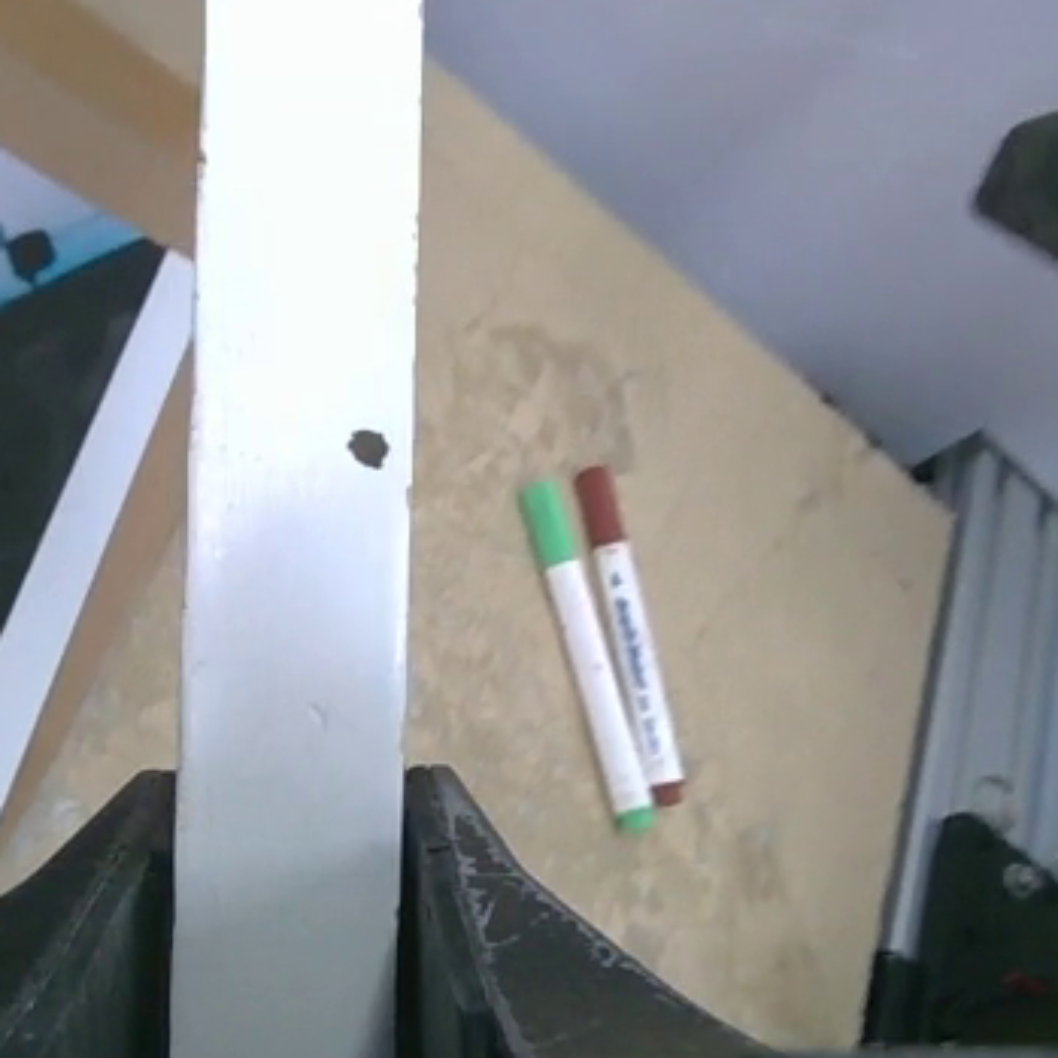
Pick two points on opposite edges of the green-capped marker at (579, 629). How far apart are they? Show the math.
Actual span ≈ 12.3 cm
Edges: (538, 480), (634, 831)
Span in the image = sqrt((634 - 538)^2 + (831 - 480)^2) = 364 px
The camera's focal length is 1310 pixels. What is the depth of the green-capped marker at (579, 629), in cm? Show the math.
Depth = focal length * actual span / span in the image = 1310 * 12.3 / 364 = 44.3 cm
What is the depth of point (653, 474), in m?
0.50
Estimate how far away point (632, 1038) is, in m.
0.07
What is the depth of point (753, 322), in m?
0.60
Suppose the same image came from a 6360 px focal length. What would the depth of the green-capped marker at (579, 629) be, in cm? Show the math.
Depth = focal length * actual span / span in the image = 6360 * 12.3 / 364 = 214.9 cm
